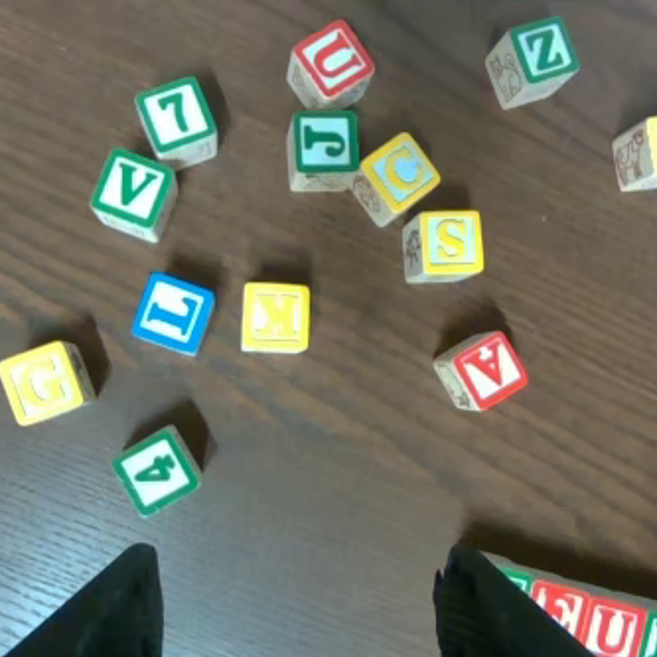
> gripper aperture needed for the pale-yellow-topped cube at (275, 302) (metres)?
approximately 0.030 metres
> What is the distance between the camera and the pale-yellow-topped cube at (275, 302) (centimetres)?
approximately 29.4 centimetres
